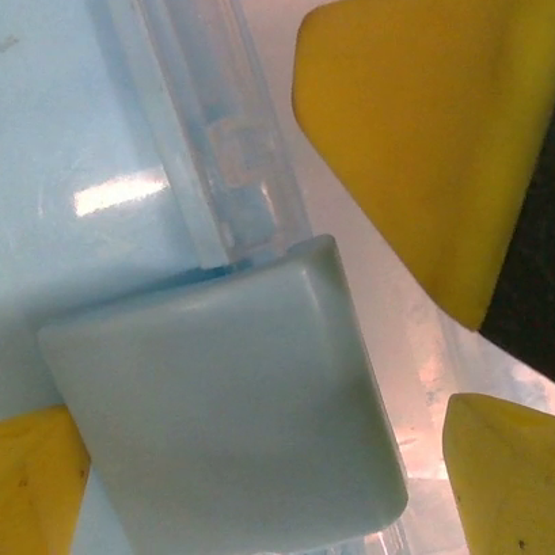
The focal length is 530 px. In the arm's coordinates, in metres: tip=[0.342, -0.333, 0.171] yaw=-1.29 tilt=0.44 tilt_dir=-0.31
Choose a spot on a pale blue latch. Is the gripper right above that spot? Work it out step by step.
Pale blue latch: pixel (225, 406)
Where the gripper would land: (267, 423)
Gap right in the picture ≈ -0.010 m
Gap up in the picture ≈ 0.009 m
Picture right, in the arm's axes = (cos(yaw), sin(yaw)) = (cos(-1.29), sin(-1.29)) = (0.277, -0.961)
Picture up, in the arm's axes = (-sin(yaw), cos(yaw)) = (0.961, 0.277)
Move = gap right * picture right + gap up * picture up = -0.010 * (0.277, -0.961) + 0.009 * (0.961, 0.277) = (0.006, 0.012) m
New position = tip + move = (0.342, -0.333) + (0.006, 0.012) = (0.348, -0.321) m
Length of the move = sqrt(0.006^2 + 0.012^2) = 0.013 m
Lined up (within 0.02 m)? 0.013 < 0.02, so yes
